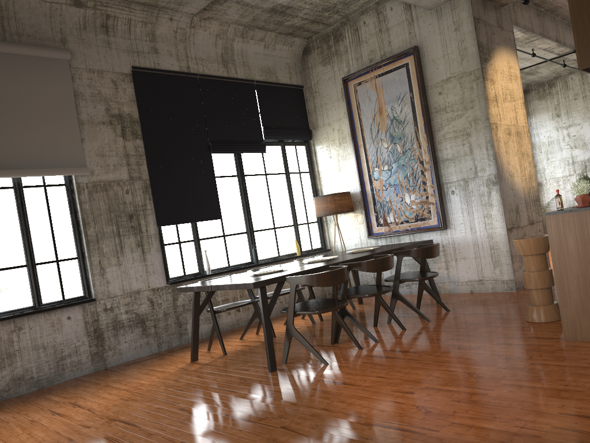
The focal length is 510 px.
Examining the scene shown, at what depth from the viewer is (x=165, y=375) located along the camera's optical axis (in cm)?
622

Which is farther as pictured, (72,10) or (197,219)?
(197,219)

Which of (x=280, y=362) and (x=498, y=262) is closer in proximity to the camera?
(x=280, y=362)

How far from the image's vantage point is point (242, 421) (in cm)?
419

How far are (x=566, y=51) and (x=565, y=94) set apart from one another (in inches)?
226

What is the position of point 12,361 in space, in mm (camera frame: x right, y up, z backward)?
(-3530, -1547, -6379)

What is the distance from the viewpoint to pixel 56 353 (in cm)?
674

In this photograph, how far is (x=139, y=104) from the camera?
795cm

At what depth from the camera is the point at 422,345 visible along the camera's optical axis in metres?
5.65

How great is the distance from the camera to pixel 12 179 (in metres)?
6.69

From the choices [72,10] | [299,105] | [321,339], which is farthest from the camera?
[299,105]

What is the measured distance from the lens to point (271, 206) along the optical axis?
9.71 m

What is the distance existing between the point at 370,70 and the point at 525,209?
363 cm

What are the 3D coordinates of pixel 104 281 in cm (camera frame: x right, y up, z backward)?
(-271, -62, -728)

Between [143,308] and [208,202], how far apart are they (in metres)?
2.10

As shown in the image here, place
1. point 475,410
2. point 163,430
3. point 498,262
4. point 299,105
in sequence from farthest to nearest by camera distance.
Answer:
point 299,105 > point 498,262 > point 163,430 > point 475,410

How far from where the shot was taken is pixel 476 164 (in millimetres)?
8142

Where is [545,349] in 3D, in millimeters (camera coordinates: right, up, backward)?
(2354, -1048, -4792)

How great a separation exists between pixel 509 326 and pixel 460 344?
80 cm

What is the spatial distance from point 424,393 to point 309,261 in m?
3.24

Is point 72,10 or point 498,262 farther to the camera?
point 498,262

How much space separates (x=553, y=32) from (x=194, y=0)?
26.2 ft

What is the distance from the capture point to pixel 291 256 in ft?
32.5
